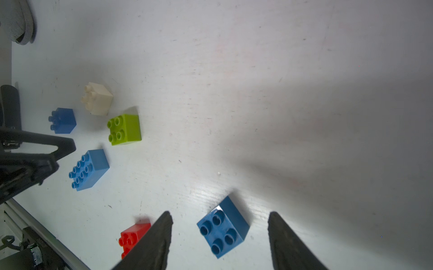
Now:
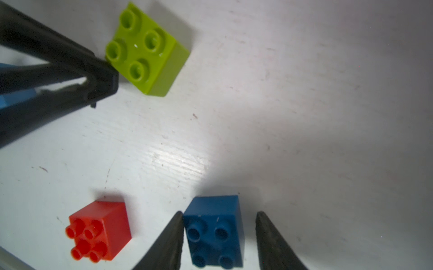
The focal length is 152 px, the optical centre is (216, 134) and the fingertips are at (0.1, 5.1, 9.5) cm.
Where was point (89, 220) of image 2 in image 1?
[130, 233]
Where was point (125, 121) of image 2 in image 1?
[147, 170]
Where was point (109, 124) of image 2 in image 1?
[140, 173]
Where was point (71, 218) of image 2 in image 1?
[121, 233]
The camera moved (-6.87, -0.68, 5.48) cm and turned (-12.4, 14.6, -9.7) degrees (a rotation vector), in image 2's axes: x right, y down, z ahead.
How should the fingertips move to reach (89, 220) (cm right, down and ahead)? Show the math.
Match in image 1: (130, 233)
Lens distortion: small
With the camera's turn undone = (130, 233) rotated by (12.4, -14.6, 9.7) degrees = (68, 186)
Disparity in y = 186 - 220 = -34 px
Pixels from centre = 186 - 134 = 52 px
Depth = (focal length * move down - pixels from centre * move ahead) / disparity = (152 * (-0.68) - 52 * 5.48) / (-34) = (-103.36 - 284.96) / (-34) = -388.32 / (-34) = 11.4 cm
Right of the camera ≈ -9.6 cm
Down from the camera ≈ 6.0 cm
Offset = (right, down, depth) - fingertips = (-9.6, 6.0, 11.4) - (0.1, 5.1, 9.5) = (-9.7, 0.9, 1.9) cm
Between the fingers? no
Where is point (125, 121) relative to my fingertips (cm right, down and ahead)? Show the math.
Match in image 1: (147, 170)
Lens distortion: small
With the camera's turn undone = (147, 170) rotated by (12.4, -14.6, 9.7) degrees = (92, 122)
Disparity in x = 92 - 125 = -33 px
Pixels from centre = 92 - 216 = -124 px
Depth = (focal length * move right - pixels from centre * move ahead) / disparity = (152 * (-6.87) - (-124) * 5.48) / (-33) = (-1044.24 - (-679.52)) / (-33) = -364.72 / (-33) = 11.1 cm
Right of the camera = (x - centre x) * depth / focal length = (125 - 216) * 11.1 / 152 = -6.6 cm
Down from the camera = (y - centre y) * depth / focal length = (121 - 134) * 11.1 / 152 = -0.9 cm
Offset = (right, down, depth) - fingertips = (-6.6, -0.9, 11.1) - (0.1, 5.1, 9.5) = (-6.7, -6.0, 1.6) cm
Between the fingers? no
